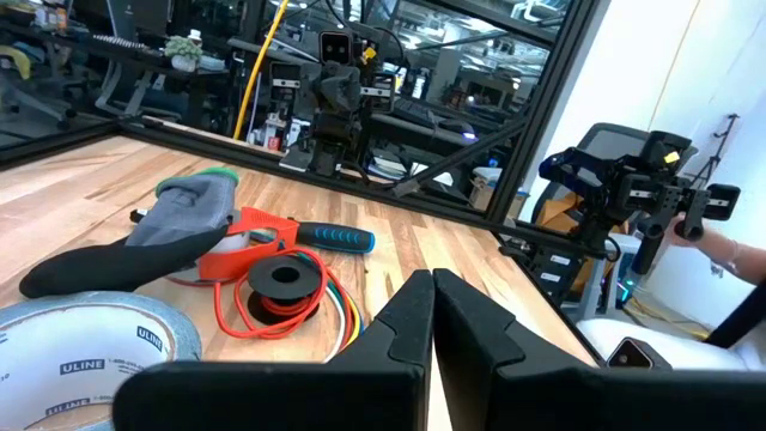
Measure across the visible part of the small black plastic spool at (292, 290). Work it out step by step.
True span ≈ 5.3 cm
Edges: (254, 290), (315, 290)
Span in the image = 315 - 254 = 61 px
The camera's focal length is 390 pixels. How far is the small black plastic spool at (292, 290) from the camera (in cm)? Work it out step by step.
Depth = focal length × true span / span in the image = 390 × 5.3 / 61 = 33.9 cm
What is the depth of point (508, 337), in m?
0.065
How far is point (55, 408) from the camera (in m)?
0.216
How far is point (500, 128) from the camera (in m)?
0.740
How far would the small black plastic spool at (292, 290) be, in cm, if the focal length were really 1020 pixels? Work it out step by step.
Depth = focal length × true span / span in the image = 1020 × 5.3 / 61 = 88.6 cm
